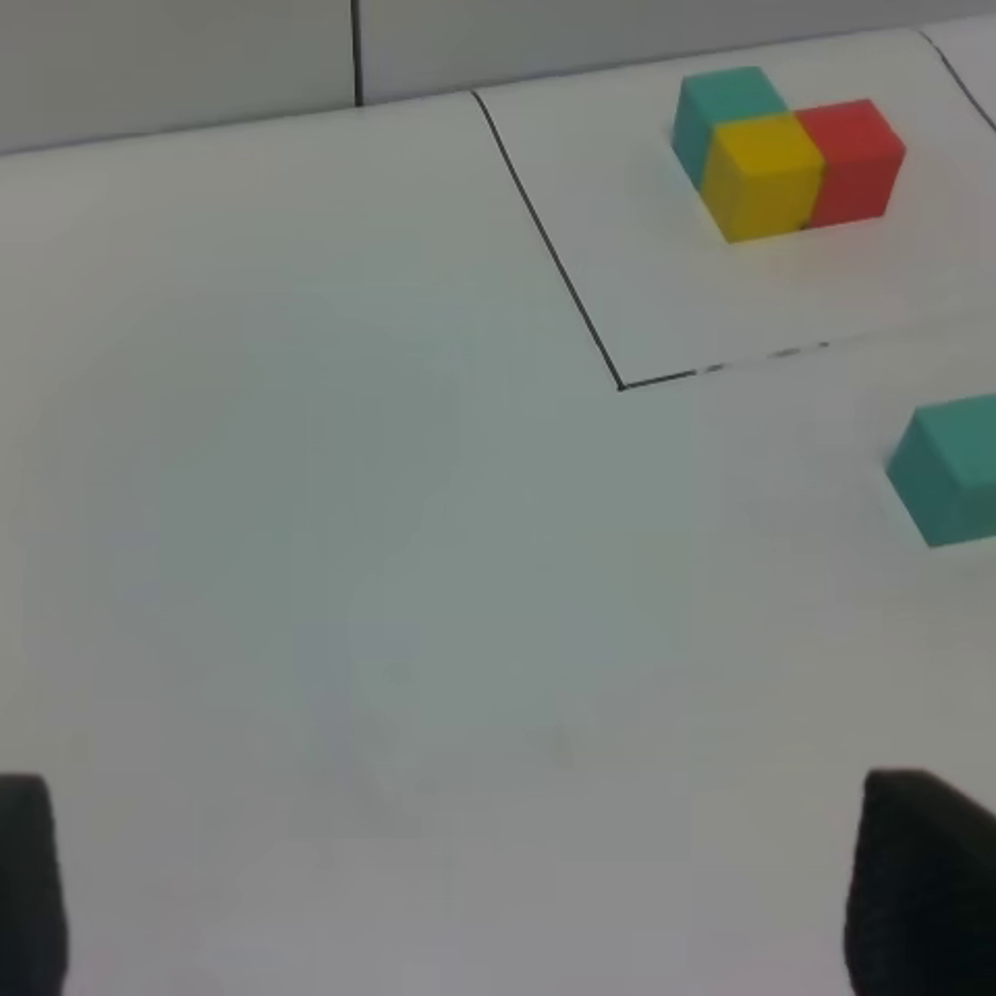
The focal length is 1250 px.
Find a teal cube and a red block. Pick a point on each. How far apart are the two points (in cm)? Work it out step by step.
Teal cube: at (972, 467), depth ~ 46.4 cm
Red block: at (851, 133), depth ~ 59.3 cm
Offset in the image plane ~ 16.0 cm
Depth offset = 59.3 - 46.4 = 12.9 cm
Total distance = sqrt(offset in the image plane**2 + depth offset**2) = sqrt(16.0**2 + 12.9**2) = 20.6 cm
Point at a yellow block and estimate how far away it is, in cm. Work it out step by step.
Position in the image: (764, 164)
Edge pixels: (704, 186), (823, 166)
Apparent size = sqrt((823 - 704)**2 + (186 - 166)**2) = 121 px
True size ~ 5.6 cm
Distance = focal length * true size / apparent size = 1250 * 5.6 / 121 = 57.9 cm
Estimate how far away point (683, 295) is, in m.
0.58
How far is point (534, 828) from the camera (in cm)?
41.3
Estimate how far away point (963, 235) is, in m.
0.60
